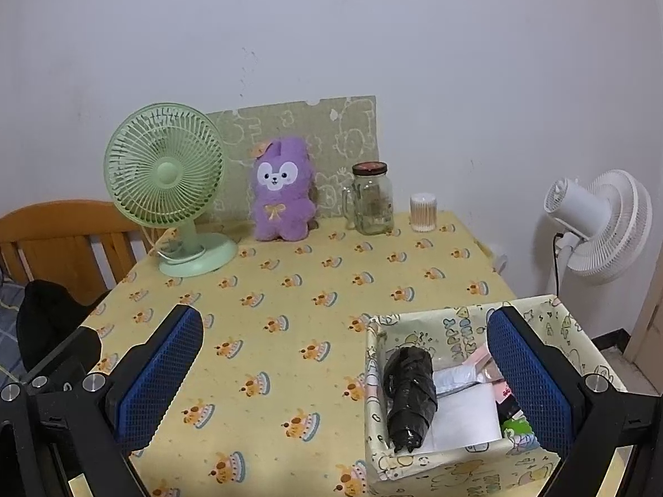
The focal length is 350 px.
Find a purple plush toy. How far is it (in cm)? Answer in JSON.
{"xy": [283, 170], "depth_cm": 71.2}
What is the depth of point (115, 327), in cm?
44.4
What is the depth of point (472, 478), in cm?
17.3
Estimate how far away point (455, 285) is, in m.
0.508
